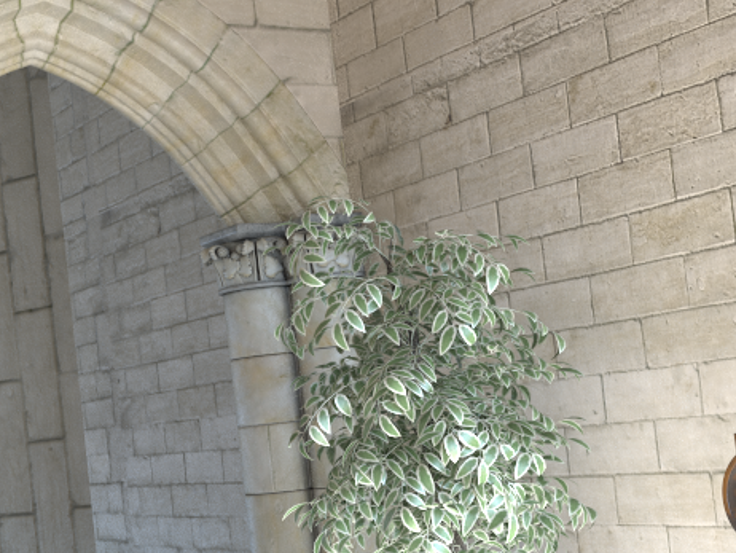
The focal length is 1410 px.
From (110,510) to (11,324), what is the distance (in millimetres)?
1159

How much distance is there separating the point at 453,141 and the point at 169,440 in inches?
91.2

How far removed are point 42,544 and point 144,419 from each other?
1.17 m

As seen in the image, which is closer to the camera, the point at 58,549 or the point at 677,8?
the point at 677,8

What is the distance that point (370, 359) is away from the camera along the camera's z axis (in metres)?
3.69

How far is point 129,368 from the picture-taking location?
6.41 m

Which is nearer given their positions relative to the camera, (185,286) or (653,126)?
(653,126)

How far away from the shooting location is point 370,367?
3.65 metres

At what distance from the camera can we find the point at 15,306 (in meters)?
7.11

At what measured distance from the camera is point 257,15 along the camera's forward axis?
4.79 m

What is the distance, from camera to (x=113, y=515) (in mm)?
6634

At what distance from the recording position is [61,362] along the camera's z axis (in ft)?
22.8

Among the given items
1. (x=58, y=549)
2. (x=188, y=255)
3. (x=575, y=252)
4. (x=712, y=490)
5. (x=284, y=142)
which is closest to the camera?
(x=712, y=490)

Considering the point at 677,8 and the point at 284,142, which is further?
the point at 284,142

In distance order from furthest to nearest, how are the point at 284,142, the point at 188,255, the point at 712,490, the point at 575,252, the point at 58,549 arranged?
the point at 58,549
the point at 188,255
the point at 284,142
the point at 575,252
the point at 712,490

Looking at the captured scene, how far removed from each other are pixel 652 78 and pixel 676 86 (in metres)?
0.08

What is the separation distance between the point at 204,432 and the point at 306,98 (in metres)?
1.67

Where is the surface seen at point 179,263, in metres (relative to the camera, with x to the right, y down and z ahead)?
(-0.80, -0.06, 5.96)

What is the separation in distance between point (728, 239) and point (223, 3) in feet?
6.40

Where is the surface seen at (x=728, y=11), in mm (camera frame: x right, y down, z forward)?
(856, -631, 3553)

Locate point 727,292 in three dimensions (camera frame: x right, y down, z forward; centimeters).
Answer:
(87, 4, 358)

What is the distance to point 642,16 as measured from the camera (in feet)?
12.4

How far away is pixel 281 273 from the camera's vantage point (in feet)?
15.7
